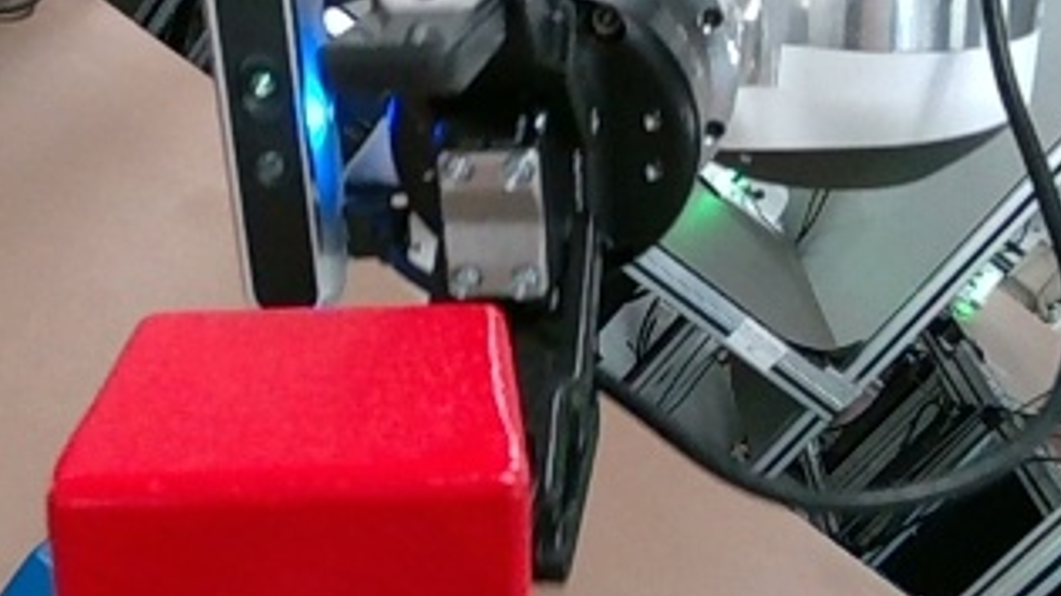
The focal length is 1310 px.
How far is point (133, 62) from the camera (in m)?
1.280
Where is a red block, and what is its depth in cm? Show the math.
Pixel: (291, 590)
Endpoints: (56, 594), (531, 584)
Apparent span = sqrt((531 - 56)^2 + (594 - 584)^2) = 475 px
True span: about 4.9 cm
Distance = focal length * true span / apparent span = 1310 * 4.9 / 475 = 13.5 cm
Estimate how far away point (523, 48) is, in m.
0.288
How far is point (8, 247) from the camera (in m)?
0.873
